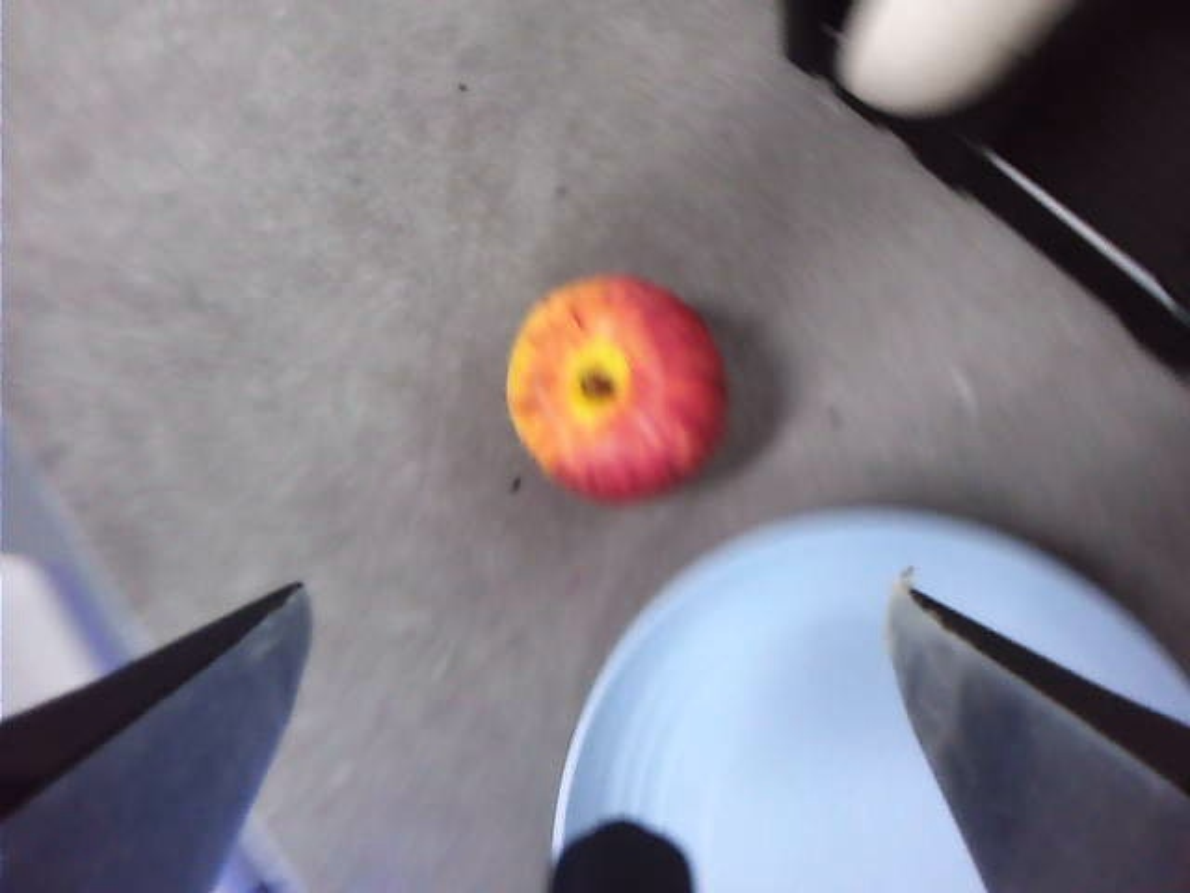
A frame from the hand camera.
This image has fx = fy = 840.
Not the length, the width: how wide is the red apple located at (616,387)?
roughly 6.8 cm
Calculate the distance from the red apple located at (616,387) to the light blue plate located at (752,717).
Roughly 12.1 cm.
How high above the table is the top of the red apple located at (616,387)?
Its top is 6.4 cm up.
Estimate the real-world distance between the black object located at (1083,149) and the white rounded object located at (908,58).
Estimated: 7.4 cm.
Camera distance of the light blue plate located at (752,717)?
Looks like 28.1 cm.
